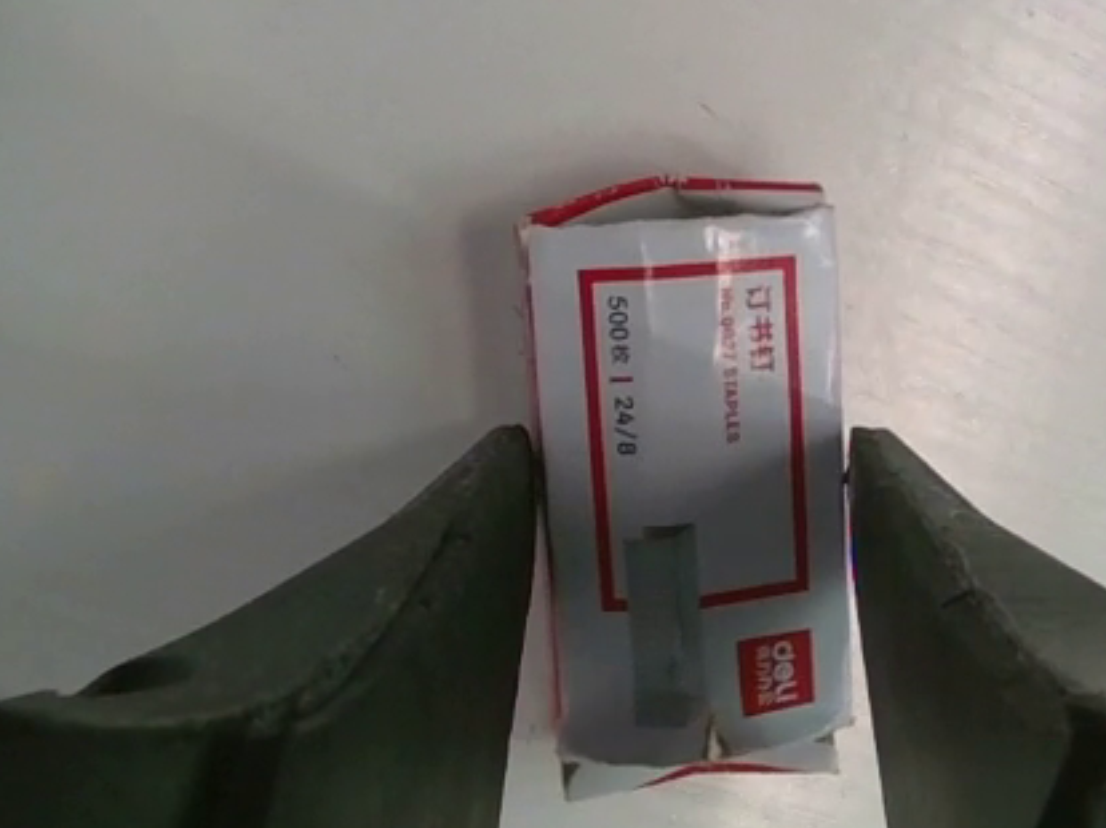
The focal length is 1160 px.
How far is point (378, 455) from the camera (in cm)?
14.9
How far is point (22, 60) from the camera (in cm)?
13.6
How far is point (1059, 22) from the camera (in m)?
0.160
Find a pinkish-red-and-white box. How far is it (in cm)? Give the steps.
Position in the image: (677, 265)
Edge pixels: (673, 176), (715, 770)
Apparent size = √((715 − 673)² + (770 − 176)²) = 595 px
True size ≈ 7.2 cm
Distance = focal length × true size / apparent size = 1160 × 7.2 / 595 = 14.0 cm
